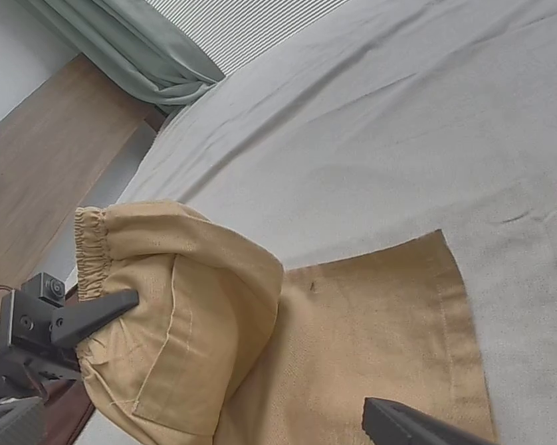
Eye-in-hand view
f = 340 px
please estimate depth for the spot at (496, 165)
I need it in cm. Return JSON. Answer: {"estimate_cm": 30.4}
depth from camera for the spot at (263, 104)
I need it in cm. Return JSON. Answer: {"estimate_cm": 79.6}
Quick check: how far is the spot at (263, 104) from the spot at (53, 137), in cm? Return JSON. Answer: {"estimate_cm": 77.1}
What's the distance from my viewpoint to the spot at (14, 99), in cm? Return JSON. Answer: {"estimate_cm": 93.3}
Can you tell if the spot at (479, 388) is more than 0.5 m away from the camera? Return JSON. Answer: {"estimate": false}
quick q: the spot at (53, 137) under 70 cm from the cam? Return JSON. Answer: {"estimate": false}
